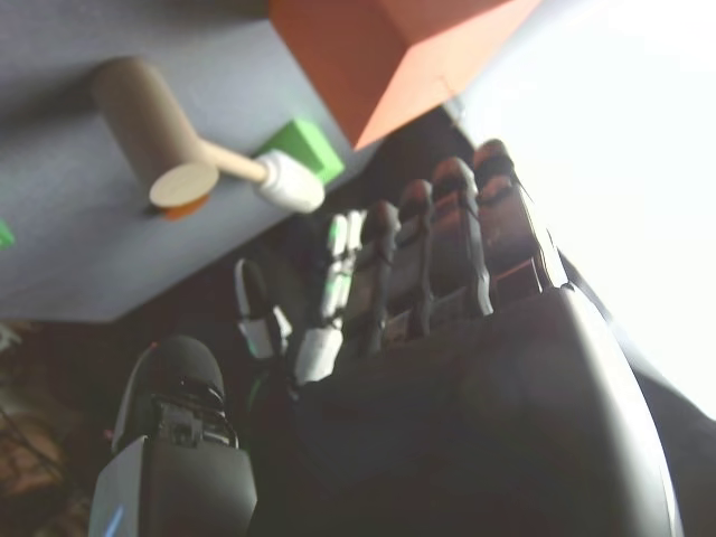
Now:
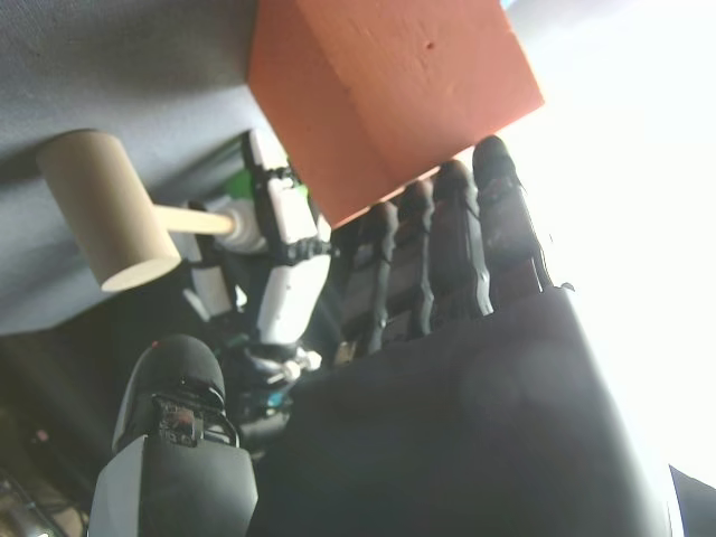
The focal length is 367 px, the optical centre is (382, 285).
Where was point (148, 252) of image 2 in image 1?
[189, 157]
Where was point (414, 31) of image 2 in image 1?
out of view
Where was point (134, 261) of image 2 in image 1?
[177, 164]
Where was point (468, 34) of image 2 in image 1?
out of view
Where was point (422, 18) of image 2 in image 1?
out of view
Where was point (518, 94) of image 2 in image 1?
out of view
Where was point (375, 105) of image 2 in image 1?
out of view
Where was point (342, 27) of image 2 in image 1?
out of view
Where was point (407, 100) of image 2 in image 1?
out of view
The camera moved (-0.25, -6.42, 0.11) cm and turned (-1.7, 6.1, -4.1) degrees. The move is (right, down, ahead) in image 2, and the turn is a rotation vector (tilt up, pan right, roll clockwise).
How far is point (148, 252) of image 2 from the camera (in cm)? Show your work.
In image 1: (189, 157)
Lens distortion: small
With the camera's turn undone = (189, 157) rotated by (1.7, -6.1, 4.1) degrees = (144, 120)
Disparity in y = 120 - 252 = -132 px
Pixels from centre = 120 - 285 = -165 px
Depth = (focal length * move down - pixels from centre * move ahead) / disparity = (367 * (-6.42) - (-165) * 0.11) / (-132) = (-2356.14 - (-18.15)) / (-132) = -2337.99 / (-132) = 17.7 cm
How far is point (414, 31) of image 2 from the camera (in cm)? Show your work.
In image 1: out of view, so can't triangulate
Depth: about 16.1 cm
